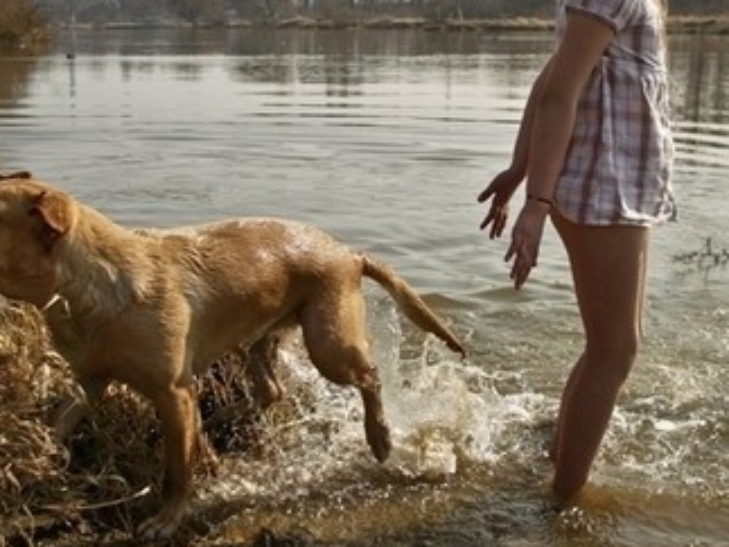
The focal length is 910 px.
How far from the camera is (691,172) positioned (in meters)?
12.8

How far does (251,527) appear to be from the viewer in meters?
4.05

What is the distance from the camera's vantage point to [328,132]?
1610 cm

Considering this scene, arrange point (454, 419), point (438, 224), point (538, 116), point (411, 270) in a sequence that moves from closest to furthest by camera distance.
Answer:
1. point (538, 116)
2. point (454, 419)
3. point (411, 270)
4. point (438, 224)

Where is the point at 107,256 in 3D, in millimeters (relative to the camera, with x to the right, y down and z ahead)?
(-1037, -70, 3636)

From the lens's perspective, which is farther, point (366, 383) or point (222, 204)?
point (222, 204)

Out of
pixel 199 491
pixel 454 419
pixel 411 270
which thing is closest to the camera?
pixel 199 491

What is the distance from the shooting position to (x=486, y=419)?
204 inches

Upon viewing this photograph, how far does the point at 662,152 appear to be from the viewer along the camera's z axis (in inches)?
147

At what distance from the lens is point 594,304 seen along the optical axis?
3883 mm

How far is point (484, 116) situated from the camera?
18.8 metres

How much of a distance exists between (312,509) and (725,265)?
5641mm

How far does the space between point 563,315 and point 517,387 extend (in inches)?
59.2

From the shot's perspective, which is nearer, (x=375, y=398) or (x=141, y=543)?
(x=141, y=543)

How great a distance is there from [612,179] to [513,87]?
23.0m

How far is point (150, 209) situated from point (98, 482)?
6296 millimetres

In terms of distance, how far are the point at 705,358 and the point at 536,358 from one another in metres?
1.12

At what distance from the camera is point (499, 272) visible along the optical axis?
821 cm

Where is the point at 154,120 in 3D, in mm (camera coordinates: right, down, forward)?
(-4171, -3028, 17800)

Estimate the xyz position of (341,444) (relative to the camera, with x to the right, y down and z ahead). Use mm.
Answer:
(-123, 903, 4920)

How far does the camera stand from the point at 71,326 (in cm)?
365

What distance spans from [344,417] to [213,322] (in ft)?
4.95

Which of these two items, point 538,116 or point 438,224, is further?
point 438,224
